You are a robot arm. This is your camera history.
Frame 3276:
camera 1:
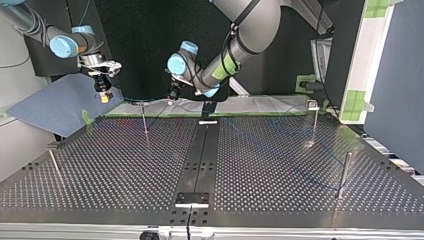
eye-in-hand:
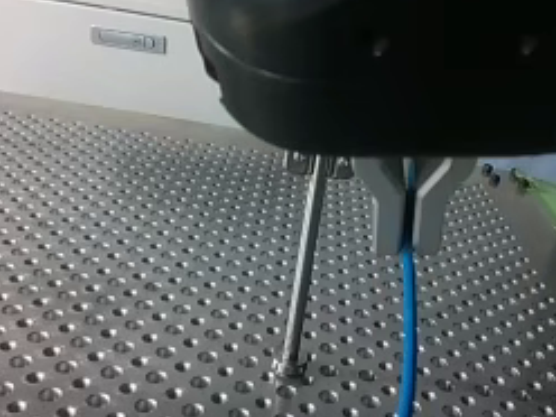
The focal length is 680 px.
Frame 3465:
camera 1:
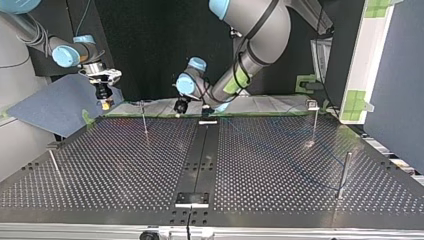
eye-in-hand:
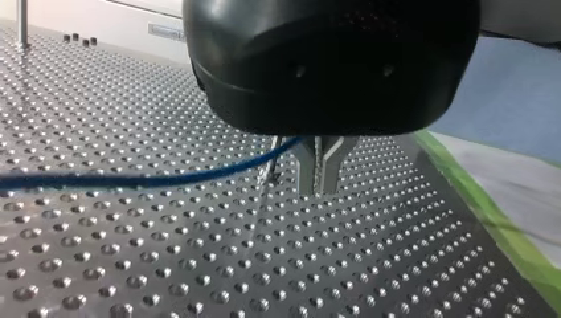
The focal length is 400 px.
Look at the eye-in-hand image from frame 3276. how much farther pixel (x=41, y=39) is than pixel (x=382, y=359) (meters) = 0.797
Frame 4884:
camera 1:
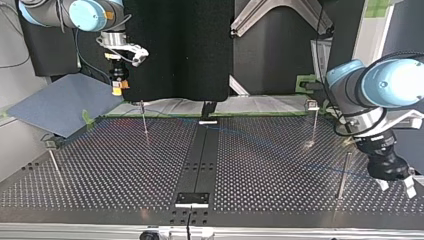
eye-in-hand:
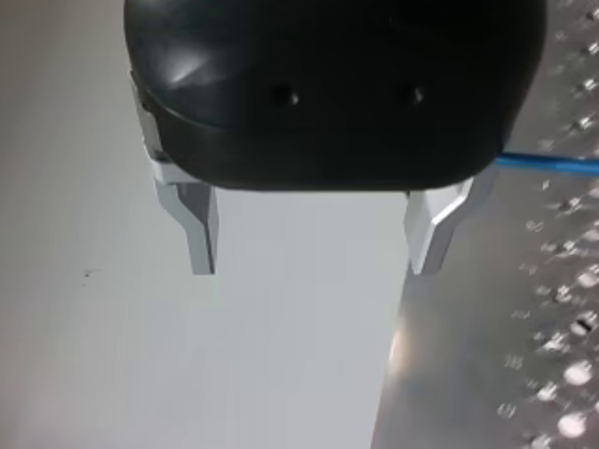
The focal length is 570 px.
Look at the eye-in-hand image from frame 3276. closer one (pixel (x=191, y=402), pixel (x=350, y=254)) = pixel (x=191, y=402)
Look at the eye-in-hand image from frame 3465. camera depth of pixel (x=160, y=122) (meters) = 0.406
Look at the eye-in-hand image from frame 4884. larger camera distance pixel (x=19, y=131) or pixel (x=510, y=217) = pixel (x=19, y=131)
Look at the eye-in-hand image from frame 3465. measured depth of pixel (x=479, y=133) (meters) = 0.886
